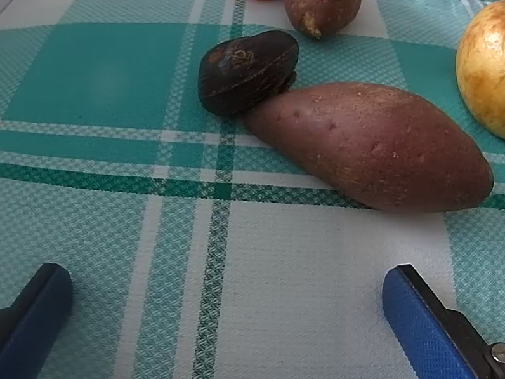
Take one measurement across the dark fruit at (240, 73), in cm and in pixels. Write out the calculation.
Actual size ≈ 4.3 cm
Endpoints: (198, 100), (296, 39)
Size in the image = sqrt((296 - 198)^2 + (100 - 39)^2) = 115 px
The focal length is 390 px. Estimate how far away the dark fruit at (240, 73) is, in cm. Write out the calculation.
Depth = focal length * actual size / size in the image = 390 * 4.3 / 115 = 14.6 cm
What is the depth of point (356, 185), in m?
0.114
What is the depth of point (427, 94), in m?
0.159
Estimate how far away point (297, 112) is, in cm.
12.3
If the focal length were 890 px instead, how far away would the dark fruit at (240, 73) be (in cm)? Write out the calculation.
Depth = focal length * actual size / size in the image = 890 * 4.3 / 115 = 33.3 cm
